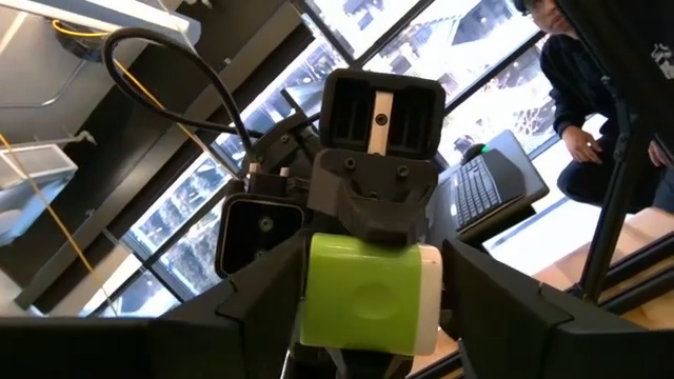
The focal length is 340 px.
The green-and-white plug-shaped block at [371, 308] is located 2.1 centimetres from the end effector's fingertips.
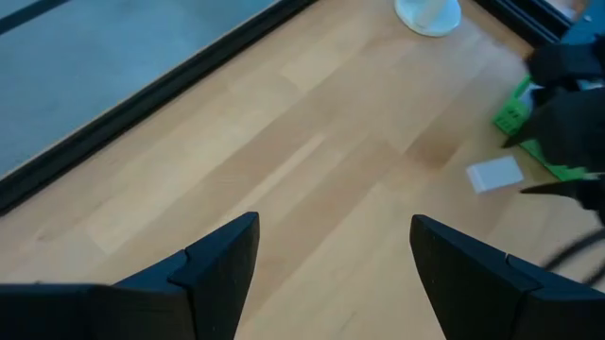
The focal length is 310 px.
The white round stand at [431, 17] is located 43.3 centimetres from the end effector's fingertips.
